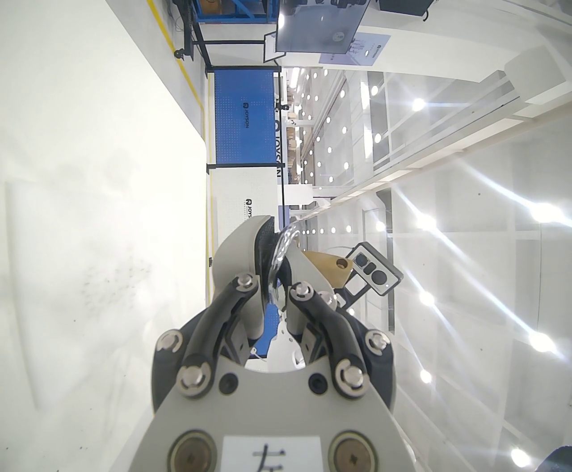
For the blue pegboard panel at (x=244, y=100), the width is 86.0 centimetres.
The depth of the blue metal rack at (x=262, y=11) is 219.4 centimetres.
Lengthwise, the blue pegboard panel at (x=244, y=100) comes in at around 133.5 centimetres.
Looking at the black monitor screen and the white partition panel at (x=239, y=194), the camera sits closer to the black monitor screen.
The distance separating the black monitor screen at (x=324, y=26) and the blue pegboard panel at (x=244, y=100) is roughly 147.0 centimetres.
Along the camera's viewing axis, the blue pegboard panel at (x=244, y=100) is 304.7 centimetres out.
